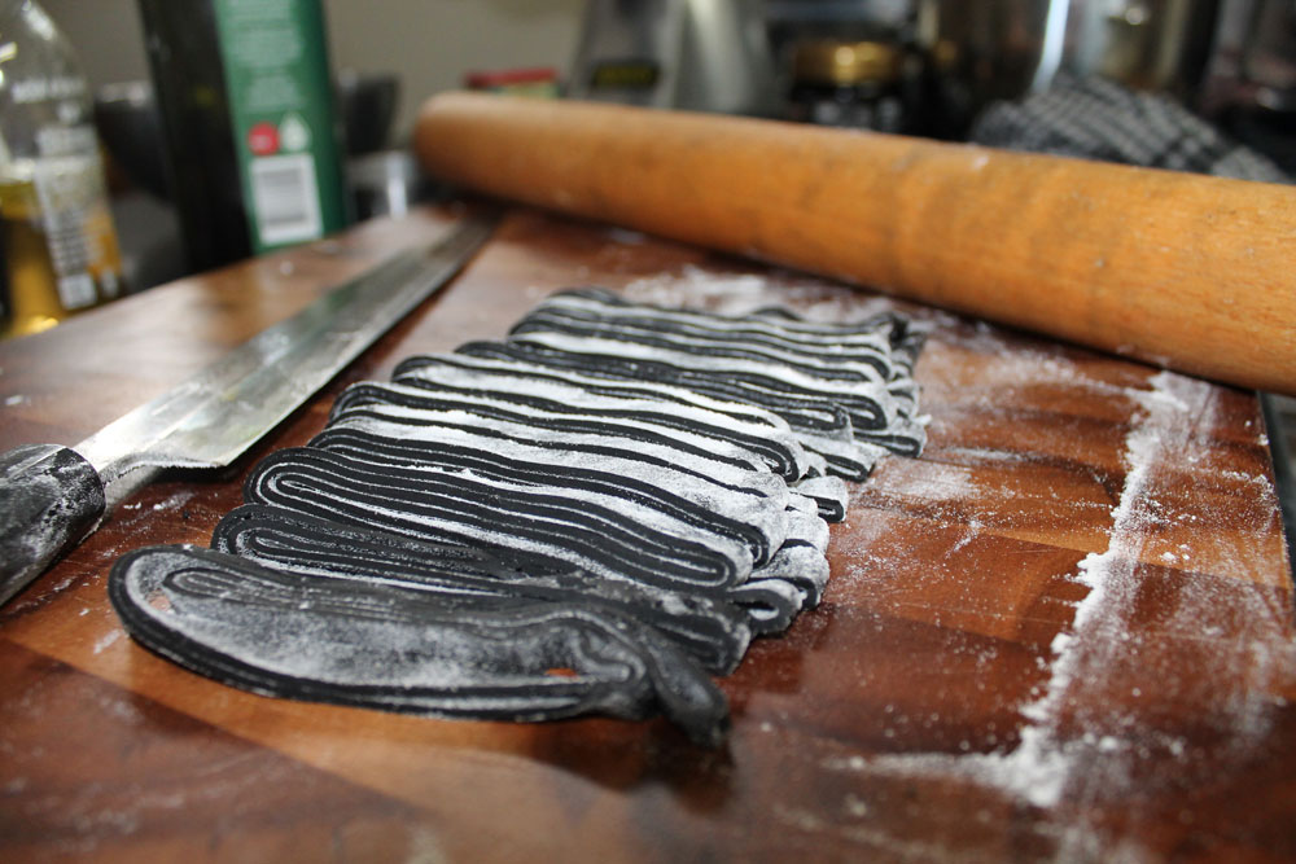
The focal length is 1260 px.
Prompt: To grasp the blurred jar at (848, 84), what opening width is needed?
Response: Probably around 6.9 cm.

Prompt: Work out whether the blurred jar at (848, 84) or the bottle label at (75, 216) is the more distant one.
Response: The more distant is the blurred jar.

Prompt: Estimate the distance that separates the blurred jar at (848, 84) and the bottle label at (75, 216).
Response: Close to 44.3 cm.

